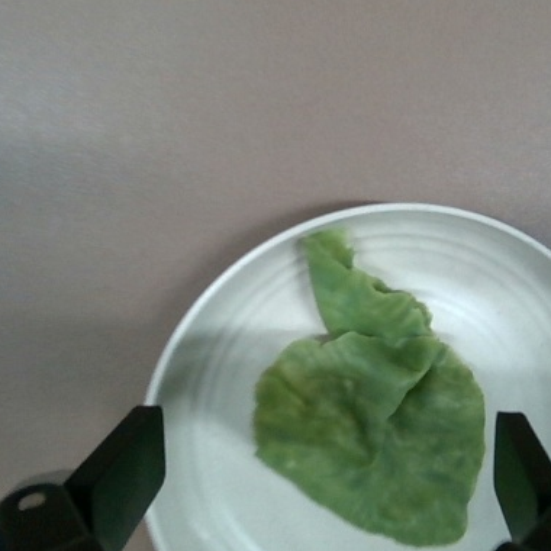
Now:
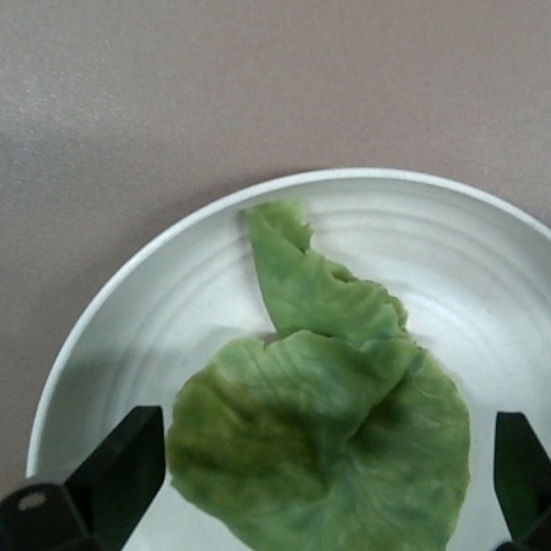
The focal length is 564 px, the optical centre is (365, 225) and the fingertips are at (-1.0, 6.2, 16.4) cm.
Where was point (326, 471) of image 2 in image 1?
[372, 443]
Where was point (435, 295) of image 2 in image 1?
[454, 300]
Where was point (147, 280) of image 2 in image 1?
[225, 296]
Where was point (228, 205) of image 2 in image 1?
[289, 237]
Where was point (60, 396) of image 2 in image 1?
[165, 386]
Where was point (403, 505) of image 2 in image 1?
[432, 470]
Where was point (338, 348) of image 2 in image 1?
[378, 346]
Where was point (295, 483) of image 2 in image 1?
[348, 452]
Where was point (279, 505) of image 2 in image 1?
[337, 469]
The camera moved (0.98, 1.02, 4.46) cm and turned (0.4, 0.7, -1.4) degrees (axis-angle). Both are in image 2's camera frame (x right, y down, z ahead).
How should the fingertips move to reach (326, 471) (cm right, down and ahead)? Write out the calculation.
Same point in image 1: (372, 443)
Lens distortion: small
Without the rotation = (372, 443) rotated by (-0.4, -0.7, 1.4) degrees = (360, 448)
Disparity in x = 360 - 326 = 34 px
Pixels from centre = 360 - 365 = -5 px
Depth = (focal length × move right - pixels from centre × move ahead) / disparity = (564 × 0.98 - (-5) × 4.46) / 34 = (552.72 - (-22.3)) / 34 = 575.02 / 34 = 16.9 cm
Right of the camera = (x - centre x) × depth / focal length = (326 - 365) × 16.9 / 564 = -1.2 cm
Down from the camera = (y - centre y) × depth / focal length = (471 - 225) × 16.9 / 564 = 7.4 cm
Offset = (right, down, depth) - fingertips = (-1.2, 7.4, 16.9) - (-1.0, 6.2, 16.4) = (-0.2, 1.2, 0.5) cm
Between the fingers? maybe
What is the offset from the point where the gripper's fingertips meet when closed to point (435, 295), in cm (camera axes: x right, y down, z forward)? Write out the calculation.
Same point in image 1: (454, 300)
Lens distortion: small
Without the rotation = (454, 300) rotated by (-0.4, -0.7, 1.4) degrees = (445, 306)
Disparity in y = 306 - 295 = 11 px
Pixels from centre = 306 - 225 = 81 px
Depth = (focal length × move down - pixels from centre × move ahead) / disparity = (564 × 1.02 - 81 × 4.46) / 11 = (575.28 - 361.26) / 11 = 214.02 / 11 = 19.5 cm
Right of the camera = (x - centre x) × depth / focal length = (435 - 365) × 19.5 / 564 = 2.4 cm
Down from the camera = (y - centre y) × depth / focal length = (295 - 225) × 19.5 / 564 = 2.4 cm
Offset = (right, down, depth) - fingertips = (2.4, 2.4, 19.5) - (-1.0, 6.2, 16.4) = (3.4, -3.8, 3.1) cm
Between the fingers? no
